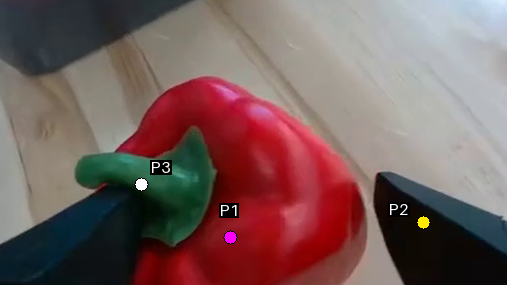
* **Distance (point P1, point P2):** 0.042m
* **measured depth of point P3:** 0.090m
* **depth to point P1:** 0.085m
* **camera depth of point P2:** 0.087m
